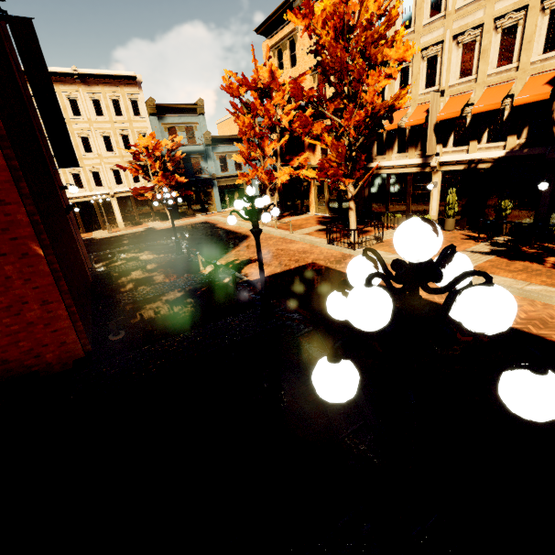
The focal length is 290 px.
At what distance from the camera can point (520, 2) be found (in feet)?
38.2

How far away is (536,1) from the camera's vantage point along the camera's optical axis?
11266mm

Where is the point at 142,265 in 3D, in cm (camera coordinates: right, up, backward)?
(-716, 64, -1568)

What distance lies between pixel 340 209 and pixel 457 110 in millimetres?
10090

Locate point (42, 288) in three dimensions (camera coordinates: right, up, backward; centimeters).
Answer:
(-549, -28, -693)

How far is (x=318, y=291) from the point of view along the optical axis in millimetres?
10325

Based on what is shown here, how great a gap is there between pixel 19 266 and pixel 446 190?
18246 millimetres

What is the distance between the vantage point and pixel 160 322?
908 centimetres

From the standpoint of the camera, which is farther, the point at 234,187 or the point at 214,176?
the point at 234,187

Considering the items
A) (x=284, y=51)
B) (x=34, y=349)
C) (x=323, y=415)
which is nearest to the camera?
(x=323, y=415)

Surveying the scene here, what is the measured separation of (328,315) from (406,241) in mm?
7233

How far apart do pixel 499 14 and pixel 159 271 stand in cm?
1847

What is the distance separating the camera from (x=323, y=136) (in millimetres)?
12816

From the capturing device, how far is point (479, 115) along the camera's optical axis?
1375 centimetres

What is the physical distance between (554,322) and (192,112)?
112 feet

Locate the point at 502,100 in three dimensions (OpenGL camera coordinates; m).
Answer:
(9.91, 7.79, -12.93)

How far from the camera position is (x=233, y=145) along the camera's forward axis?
1339 inches

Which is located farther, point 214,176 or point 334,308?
point 214,176

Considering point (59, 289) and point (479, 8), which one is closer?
point (59, 289)

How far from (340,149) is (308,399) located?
11.0 metres

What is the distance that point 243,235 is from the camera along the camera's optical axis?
20.8 meters

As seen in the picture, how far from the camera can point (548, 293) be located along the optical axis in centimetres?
815

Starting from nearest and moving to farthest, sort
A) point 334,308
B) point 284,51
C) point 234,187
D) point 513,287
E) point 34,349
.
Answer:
point 334,308
point 34,349
point 513,287
point 284,51
point 234,187
